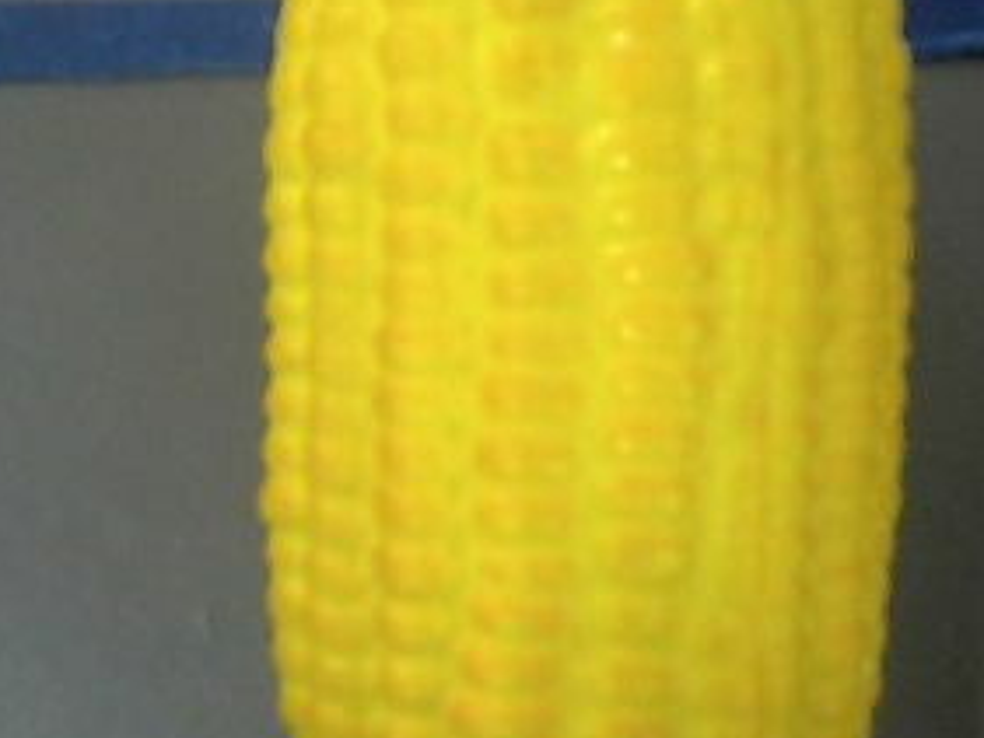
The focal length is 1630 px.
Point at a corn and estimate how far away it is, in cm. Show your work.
Pixel: (586, 155)
Opposite edges: (268, 430), (898, 437)
Apparent span = sqrt((898 - 268)**2 + (437 - 430)**2) = 630 px
Real span ~ 4.8 cm
Depth = focal length * real span / apparent span = 1630 * 4.8 / 630 = 12.4 cm
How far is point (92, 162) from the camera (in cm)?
18.7
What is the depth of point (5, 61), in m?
0.186
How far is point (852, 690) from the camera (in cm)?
12.3
